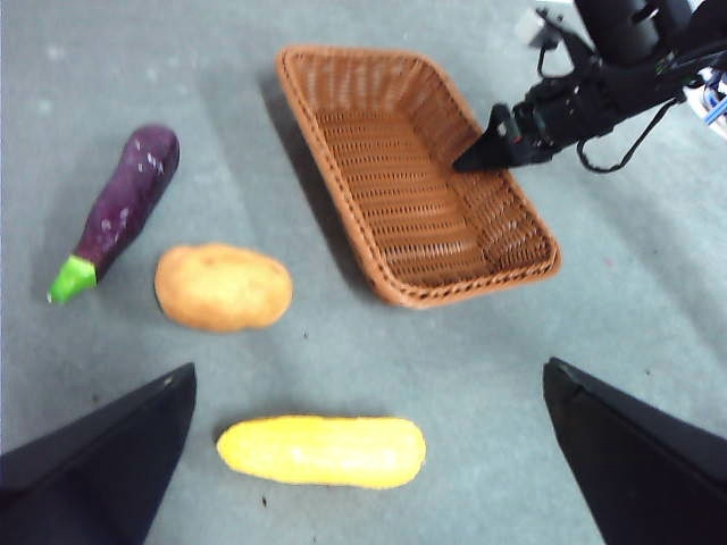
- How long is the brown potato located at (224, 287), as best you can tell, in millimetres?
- 92 millimetres
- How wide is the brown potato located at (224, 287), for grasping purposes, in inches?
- 2.4 inches
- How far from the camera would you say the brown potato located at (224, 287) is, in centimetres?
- 34.1 centimetres
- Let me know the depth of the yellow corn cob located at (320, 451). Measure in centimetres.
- 31.8 centimetres
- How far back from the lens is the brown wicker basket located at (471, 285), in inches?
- 16.1 inches
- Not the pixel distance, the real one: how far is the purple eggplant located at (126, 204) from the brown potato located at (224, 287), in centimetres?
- 10.2 centimetres
